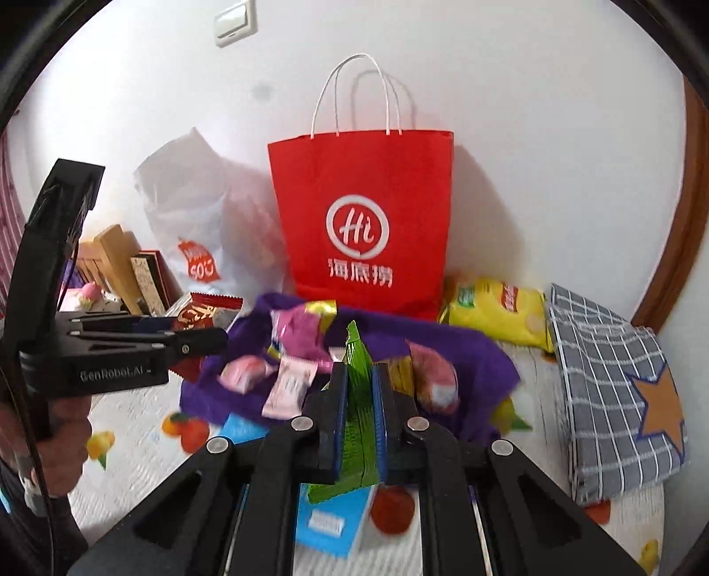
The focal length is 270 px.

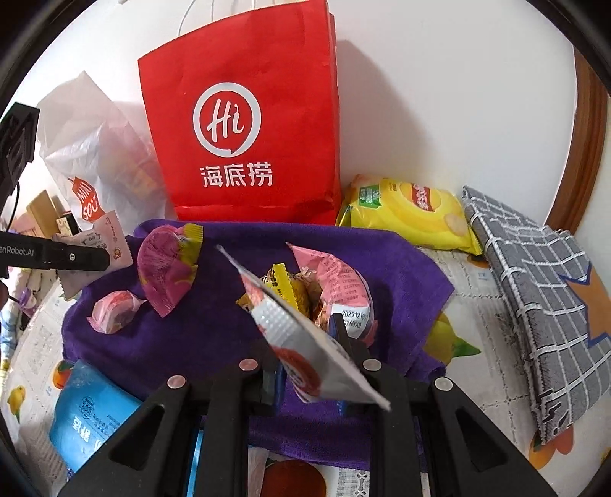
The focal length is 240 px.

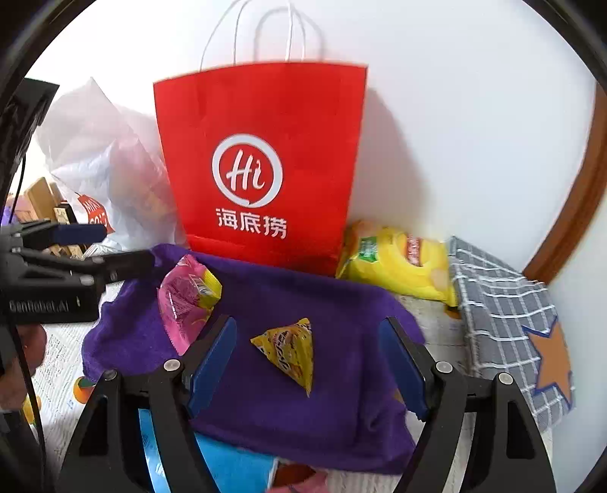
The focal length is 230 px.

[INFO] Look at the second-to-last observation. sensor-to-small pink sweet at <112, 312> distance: 169 mm
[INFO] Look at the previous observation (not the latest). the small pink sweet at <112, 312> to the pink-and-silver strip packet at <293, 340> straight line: 224 mm
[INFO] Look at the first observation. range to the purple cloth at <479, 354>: 317 mm
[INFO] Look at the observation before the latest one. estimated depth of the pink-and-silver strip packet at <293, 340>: 61 mm
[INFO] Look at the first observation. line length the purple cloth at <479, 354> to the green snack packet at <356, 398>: 268 mm
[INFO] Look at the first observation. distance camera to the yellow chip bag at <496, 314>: 360 mm
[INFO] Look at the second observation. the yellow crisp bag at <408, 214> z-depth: 257 mm
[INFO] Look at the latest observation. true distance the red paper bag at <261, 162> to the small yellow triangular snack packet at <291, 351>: 182 mm
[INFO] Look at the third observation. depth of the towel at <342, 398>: 201 mm
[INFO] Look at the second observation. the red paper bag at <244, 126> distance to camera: 202 mm
